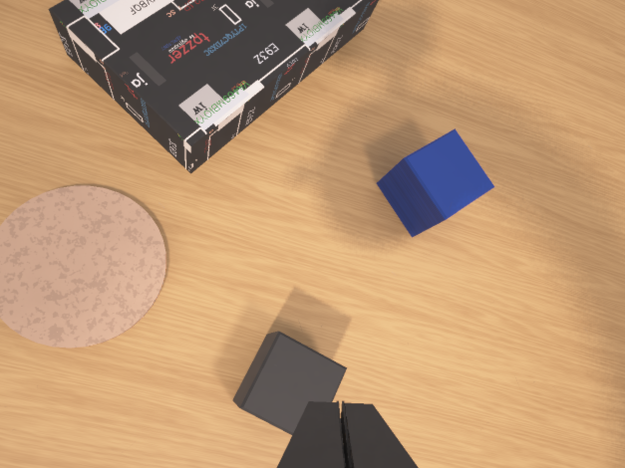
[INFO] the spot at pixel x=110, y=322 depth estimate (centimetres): 24
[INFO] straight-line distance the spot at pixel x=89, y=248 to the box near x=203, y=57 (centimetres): 13
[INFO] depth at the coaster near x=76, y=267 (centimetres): 25
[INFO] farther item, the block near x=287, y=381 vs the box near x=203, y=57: box
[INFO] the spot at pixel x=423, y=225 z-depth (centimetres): 29
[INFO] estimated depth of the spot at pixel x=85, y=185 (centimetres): 26
